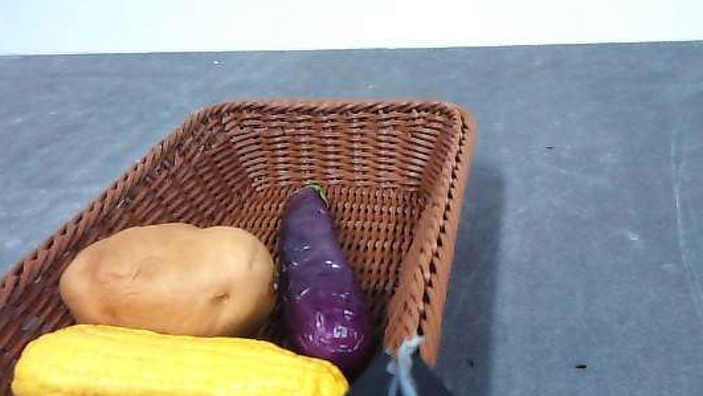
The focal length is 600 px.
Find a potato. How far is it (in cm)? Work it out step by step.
Pixel: (164, 277)
Opposite edges: (66, 270), (273, 286)
Apparent span = √((273 − 66)² + (286 − 270)²) = 208 px
Physical span ≈ 8.7 cm
Depth = focal length × physical span ÷ apparent span = 600 × 8.7 ÷ 208 = 25.1 cm
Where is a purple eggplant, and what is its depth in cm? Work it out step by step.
Pixel: (323, 302)
Opposite edges: (279, 291), (355, 275)
Apparent span = √((355 − 279)² + (291 − 275)²) = 78 px
Physical span ≈ 3.5 cm
Depth = focal length × physical span ÷ apparent span = 600 × 3.5 ÷ 78 = 26.9 cm
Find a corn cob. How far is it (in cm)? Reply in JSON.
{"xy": [94, 368], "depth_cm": 22.5}
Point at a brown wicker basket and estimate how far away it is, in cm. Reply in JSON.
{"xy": [388, 160], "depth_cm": 41.0}
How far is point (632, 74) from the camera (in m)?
0.60
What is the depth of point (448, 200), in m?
0.30
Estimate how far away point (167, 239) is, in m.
0.26
